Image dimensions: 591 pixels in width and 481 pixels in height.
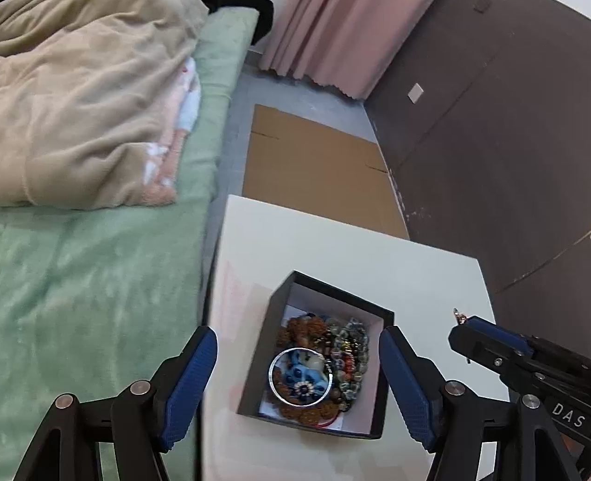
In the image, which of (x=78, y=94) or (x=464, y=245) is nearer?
(x=78, y=94)

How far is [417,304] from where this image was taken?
1.120 feet

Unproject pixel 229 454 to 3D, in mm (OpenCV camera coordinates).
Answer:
(-53, 169, 177)

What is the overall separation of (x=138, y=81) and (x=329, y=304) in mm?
374

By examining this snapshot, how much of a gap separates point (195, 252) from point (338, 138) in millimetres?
1219

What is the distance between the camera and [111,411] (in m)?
0.059

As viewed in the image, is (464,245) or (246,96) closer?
(464,245)

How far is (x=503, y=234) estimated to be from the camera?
0.707 metres

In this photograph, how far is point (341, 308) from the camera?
25.2 centimetres

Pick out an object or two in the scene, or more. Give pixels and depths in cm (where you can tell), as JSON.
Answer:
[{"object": "black box", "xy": [336, 292], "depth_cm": 23.6}, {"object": "silver bangle", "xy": [301, 378]}, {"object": "bed", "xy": [62, 281], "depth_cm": 19.6}, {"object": "white table", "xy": [340, 248], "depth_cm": 34.1}, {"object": "dark wall", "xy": [503, 141], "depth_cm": 72.7}]

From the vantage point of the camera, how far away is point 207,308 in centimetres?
25.7

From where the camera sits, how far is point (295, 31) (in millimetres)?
1187

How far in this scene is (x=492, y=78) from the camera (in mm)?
753

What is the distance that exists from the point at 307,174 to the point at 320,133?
1.097 ft

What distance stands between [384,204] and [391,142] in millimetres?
400

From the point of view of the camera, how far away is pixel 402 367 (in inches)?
3.30

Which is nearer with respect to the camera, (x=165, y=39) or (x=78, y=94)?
(x=78, y=94)

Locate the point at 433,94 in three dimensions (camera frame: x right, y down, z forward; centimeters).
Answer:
(62.7, -67.5, 107.5)
